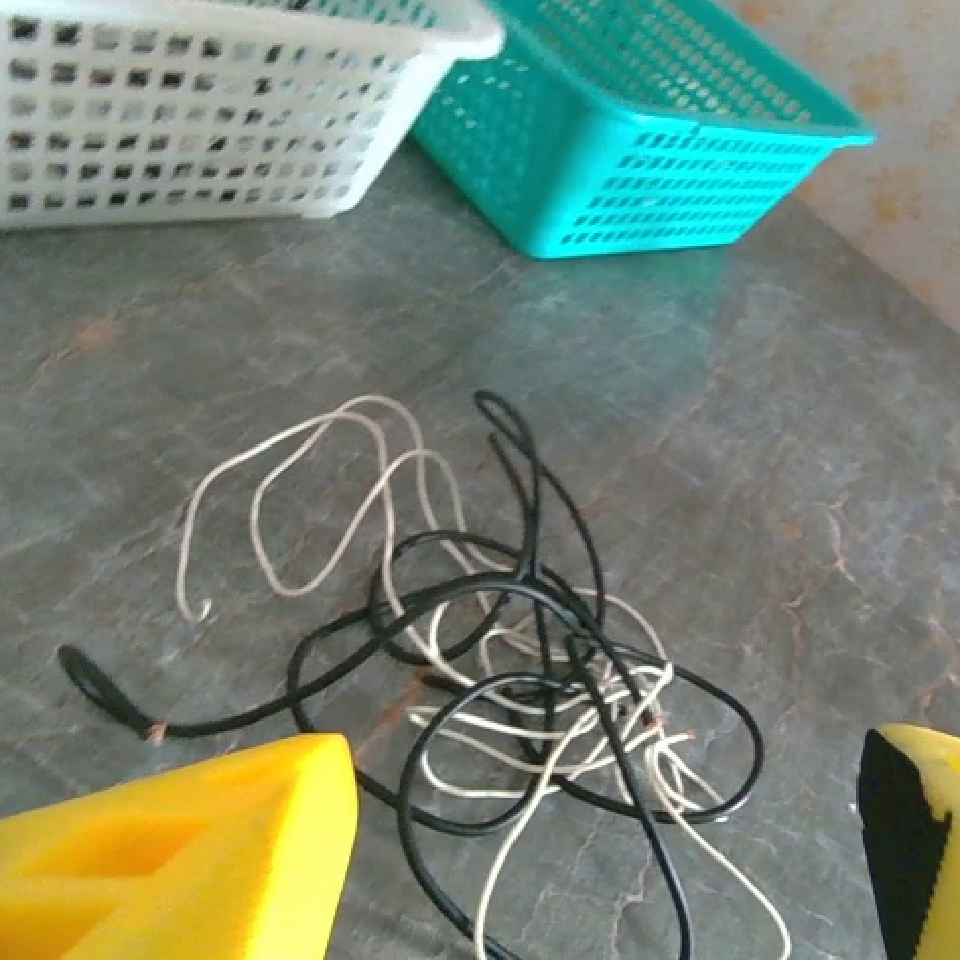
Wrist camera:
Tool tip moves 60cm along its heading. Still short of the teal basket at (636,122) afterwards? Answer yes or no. No.
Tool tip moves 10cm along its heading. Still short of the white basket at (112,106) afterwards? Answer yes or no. Yes.
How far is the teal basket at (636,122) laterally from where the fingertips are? Right 1.2cm.
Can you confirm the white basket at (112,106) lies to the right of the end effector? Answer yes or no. No.
